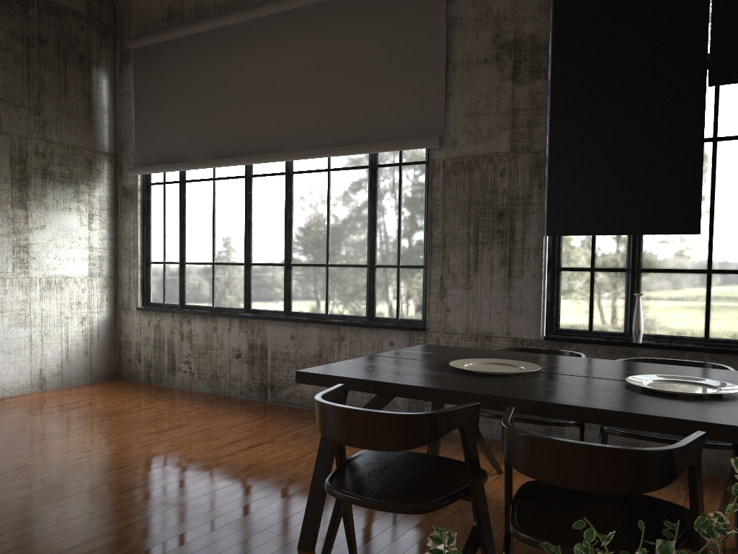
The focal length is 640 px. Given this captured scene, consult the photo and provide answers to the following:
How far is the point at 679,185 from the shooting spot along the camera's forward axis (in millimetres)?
5086

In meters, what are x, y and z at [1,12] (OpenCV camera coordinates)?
(-4.17, -3.23, 7.25)

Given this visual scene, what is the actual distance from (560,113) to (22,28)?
6211mm

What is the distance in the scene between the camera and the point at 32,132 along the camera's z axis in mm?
7605

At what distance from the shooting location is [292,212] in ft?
23.7

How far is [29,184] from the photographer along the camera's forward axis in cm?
760

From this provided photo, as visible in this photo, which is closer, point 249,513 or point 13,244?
point 249,513

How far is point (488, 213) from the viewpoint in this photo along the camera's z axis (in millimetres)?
5909

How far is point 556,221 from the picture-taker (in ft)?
18.4

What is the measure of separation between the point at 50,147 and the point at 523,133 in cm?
568

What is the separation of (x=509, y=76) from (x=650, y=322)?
249 centimetres

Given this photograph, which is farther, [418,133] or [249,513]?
[418,133]

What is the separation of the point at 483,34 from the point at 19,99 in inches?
212

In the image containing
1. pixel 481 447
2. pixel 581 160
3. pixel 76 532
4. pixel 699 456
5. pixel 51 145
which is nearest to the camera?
pixel 699 456

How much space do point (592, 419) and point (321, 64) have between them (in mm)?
5254

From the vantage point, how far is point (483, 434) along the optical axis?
19.7 feet

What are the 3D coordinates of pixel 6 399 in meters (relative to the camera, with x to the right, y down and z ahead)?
(-4.15, 1.17, 7.31)

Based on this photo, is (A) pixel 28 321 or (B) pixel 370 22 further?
(A) pixel 28 321

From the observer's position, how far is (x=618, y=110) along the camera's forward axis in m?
5.31

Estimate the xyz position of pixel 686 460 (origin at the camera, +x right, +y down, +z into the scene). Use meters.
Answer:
(1.12, 0.57, 2.25)

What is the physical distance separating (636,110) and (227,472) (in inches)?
172

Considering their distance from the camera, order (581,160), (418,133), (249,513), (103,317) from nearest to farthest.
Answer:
(249,513), (581,160), (418,133), (103,317)

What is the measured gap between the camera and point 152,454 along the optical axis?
5323mm
